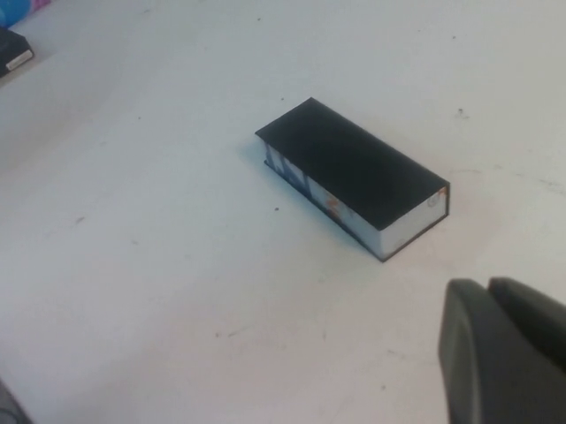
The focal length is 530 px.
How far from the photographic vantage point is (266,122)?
0.558 m

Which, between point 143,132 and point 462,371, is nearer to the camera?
point 462,371

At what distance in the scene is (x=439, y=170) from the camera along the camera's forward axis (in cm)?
46.4

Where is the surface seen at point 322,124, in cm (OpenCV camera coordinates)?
(3.7, -8.8, 47.8)

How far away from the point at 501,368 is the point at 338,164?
36.6 centimetres

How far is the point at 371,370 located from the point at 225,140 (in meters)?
0.293

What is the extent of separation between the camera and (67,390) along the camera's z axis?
38.9 centimetres

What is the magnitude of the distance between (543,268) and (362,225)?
128 millimetres

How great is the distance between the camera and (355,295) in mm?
392

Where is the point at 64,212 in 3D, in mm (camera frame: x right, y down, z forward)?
(-213, -11, 529)

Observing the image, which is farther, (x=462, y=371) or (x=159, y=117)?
(x=159, y=117)

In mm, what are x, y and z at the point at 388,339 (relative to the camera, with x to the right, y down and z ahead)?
(73, 79, 364)

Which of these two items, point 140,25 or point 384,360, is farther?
point 140,25

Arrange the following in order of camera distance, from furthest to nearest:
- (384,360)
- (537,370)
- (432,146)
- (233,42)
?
(233,42) > (432,146) > (384,360) > (537,370)

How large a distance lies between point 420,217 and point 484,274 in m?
0.060

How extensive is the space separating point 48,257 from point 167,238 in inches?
4.49

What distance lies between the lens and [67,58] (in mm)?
748

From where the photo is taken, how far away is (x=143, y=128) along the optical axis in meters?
0.597

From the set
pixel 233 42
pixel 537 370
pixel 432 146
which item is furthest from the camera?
pixel 233 42

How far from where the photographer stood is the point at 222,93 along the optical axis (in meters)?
0.609

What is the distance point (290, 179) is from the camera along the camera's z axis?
18.80 inches

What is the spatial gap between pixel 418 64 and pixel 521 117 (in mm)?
134

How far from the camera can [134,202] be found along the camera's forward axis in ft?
1.691
